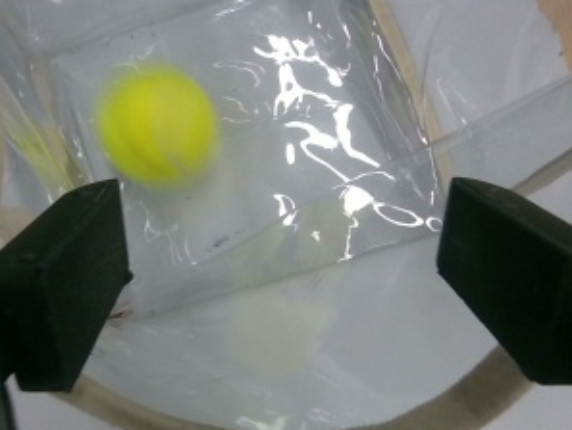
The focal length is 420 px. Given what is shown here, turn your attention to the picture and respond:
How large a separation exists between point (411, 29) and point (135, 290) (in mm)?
257

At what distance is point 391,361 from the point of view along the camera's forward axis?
0.888 ft

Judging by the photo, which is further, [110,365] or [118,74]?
[118,74]

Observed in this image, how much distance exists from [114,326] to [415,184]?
0.218m

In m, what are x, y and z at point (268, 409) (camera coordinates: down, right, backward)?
(0.123, -0.011, -0.264)

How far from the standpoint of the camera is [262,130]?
0.283 metres

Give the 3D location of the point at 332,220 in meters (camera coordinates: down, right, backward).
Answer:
(0.004, 0.030, -0.278)

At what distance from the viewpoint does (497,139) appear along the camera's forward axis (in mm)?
288

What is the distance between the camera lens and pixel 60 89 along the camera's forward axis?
0.282 meters

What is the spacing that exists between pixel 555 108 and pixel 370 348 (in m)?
0.201

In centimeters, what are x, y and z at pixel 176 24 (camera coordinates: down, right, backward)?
(-13.6, -7.9, -29.2)

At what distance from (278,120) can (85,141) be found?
0.134 m

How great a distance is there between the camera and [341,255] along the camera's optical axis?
27.7cm

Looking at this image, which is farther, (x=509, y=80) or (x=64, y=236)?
(x=509, y=80)

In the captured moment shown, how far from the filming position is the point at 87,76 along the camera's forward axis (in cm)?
28.5

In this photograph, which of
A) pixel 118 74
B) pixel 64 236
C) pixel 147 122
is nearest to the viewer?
pixel 64 236

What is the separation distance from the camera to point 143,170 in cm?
27.1

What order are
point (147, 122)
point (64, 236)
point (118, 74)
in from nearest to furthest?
point (64, 236) < point (147, 122) < point (118, 74)

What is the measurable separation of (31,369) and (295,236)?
8.46 inches

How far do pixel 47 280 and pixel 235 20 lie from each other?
274 mm

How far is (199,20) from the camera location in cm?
29.3

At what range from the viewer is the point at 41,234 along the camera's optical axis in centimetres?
7.2
